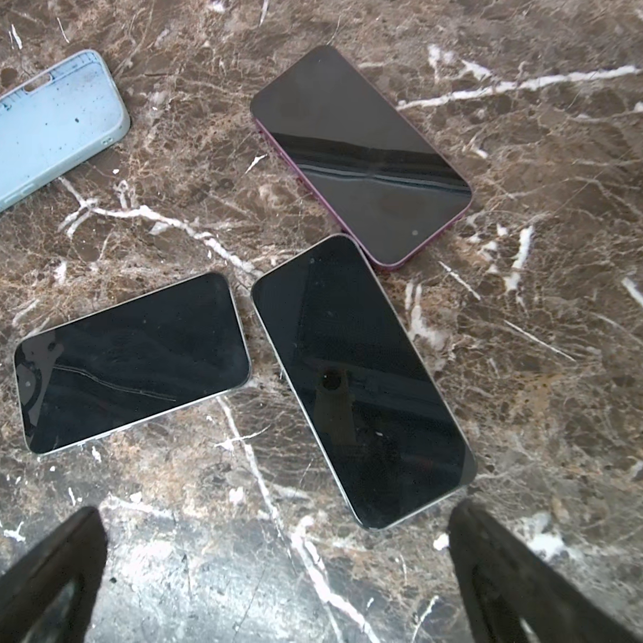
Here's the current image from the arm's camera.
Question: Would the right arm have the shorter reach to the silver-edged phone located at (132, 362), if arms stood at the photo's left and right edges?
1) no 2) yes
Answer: 1

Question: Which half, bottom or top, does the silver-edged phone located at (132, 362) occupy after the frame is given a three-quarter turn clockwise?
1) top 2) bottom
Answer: 2

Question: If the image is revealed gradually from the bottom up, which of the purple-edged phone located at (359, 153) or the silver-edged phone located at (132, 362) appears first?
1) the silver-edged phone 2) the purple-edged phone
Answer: 1

